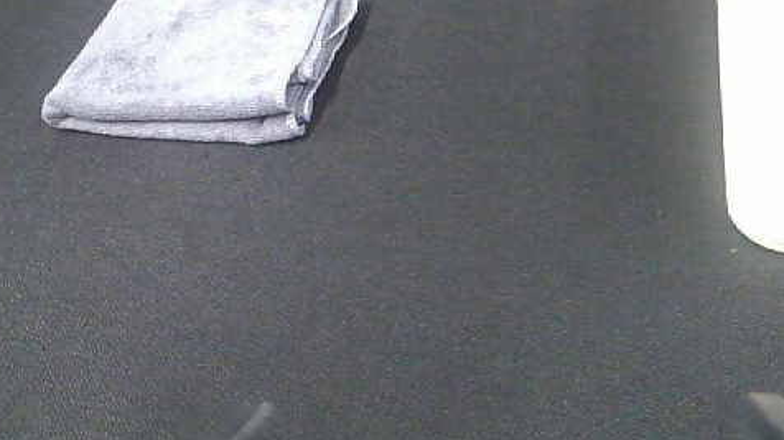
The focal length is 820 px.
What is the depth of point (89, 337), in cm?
43.3
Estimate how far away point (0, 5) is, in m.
0.623
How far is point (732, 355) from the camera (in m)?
0.415
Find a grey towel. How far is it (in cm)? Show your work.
Pixel: (210, 51)
Edge pixels: (88, 41), (333, 56)
Apparent size = √((333 − 88)² + (56 − 41)²) = 245 px
Real size ≈ 16.3 cm
Distance = focal length × real size ÷ apparent size = 820 × 16.3 ÷ 245 = 54.6 cm
